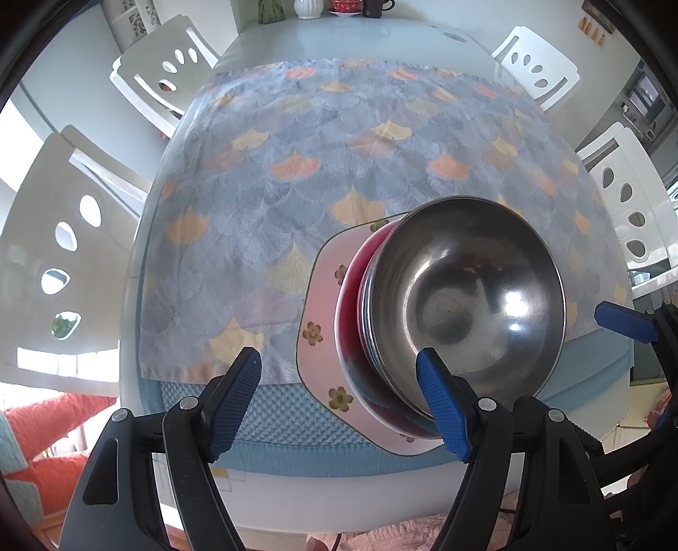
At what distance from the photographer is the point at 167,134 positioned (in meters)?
0.38

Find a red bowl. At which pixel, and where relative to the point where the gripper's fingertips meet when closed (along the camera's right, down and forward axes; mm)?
(351, 296), offset (8, -27, 8)

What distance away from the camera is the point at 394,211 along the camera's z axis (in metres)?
0.26

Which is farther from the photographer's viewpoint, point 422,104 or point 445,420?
point 422,104

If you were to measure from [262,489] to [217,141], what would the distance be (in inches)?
16.19

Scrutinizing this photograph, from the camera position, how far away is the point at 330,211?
0.26 meters

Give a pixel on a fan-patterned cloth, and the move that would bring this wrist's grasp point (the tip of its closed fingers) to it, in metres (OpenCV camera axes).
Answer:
(339, 169), offset (0.004, -0.162, 0.141)

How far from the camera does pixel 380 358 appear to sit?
10.3cm

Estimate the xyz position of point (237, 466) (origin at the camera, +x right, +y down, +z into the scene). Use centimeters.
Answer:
(-9.2, 17.0, 18.5)

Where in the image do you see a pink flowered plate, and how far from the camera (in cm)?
(318, 321), 17.6 cm

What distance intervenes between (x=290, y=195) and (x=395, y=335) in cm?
19.8

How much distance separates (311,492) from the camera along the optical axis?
0.18 m

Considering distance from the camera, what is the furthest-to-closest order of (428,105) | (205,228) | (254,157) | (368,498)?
(428,105) > (254,157) > (205,228) > (368,498)

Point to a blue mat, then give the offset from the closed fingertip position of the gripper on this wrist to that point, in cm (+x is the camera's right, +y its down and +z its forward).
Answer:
[276,416], offset (-5.1, 7.8, 6.6)

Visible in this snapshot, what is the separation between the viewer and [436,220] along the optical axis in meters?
0.12

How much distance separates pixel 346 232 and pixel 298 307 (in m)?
0.08

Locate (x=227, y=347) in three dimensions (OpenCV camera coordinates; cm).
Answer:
(-9.8, 5.8, 21.5)

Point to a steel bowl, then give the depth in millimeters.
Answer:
(466, 296), 138 millimeters

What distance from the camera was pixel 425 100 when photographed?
1.067ft

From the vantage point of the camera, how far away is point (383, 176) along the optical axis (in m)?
0.27

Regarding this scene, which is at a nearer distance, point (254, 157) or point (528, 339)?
point (528, 339)

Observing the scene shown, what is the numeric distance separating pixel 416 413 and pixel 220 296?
0.646 ft
